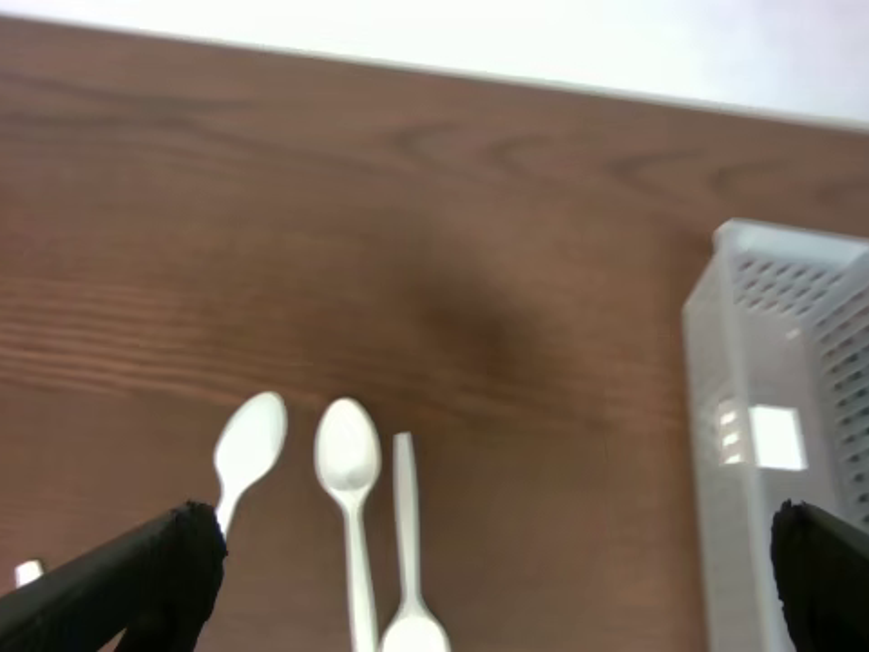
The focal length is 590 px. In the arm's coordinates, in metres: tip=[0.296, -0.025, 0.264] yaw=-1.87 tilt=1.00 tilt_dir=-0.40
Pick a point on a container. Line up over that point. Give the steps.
Container: pixel (819, 399)
Spot straight below the gripper: (417, 632)
Offset right in the image ~ 0.281 m
Offset up in the image ~ 0.154 m
Image right, in the arm's axes = (cos(yaw), sin(yaw)) = (cos(-1.87), sin(-1.87)) = (-0.295, -0.956)
Image up, in the arm's axes = (-sin(yaw), cos(yaw)) = (0.956, -0.295)
Move = offset right * image right + offset up * image up = 0.281 * (-0.295, -0.956) + 0.154 * (0.956, -0.295) = (0.064, -0.314) m
Target = tip + move = (0.296, -0.025) + (0.064, -0.314) = (0.360, -0.339) m
Distance to move = sqrt(0.064**2 + (-0.314)**2) = 0.320 m
Lined up before the move (within 0.02 m)? 0.320 >= 0.02, so no
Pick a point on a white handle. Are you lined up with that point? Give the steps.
White handle: pixel (404, 451)
Spot straight below the gripper: (417, 632)
Offset right in the image ~ -0.015 m
Offset up in the image ~ 0.104 m
Image right, in the arm's axes = (cos(yaw), sin(yaw)) = (cos(-1.87), sin(-1.87)) = (-0.295, -0.956)
Image up, in the arm's axes = (-sin(yaw), cos(yaw)) = (0.956, -0.295)
Move = offset right * image right + offset up * image up = -0.015 * (-0.295, -0.956) + 0.104 * (0.956, -0.295) = (0.104, -0.016) m
Target = tip + move = (0.296, -0.025) + (0.104, -0.016) = (0.400, -0.041) m
Distance to move = sqrt(0.104**2 + (-0.016)**2) = 0.105 m
Lined up (within 0.02 m)? 0.105 >= 0.02, so no
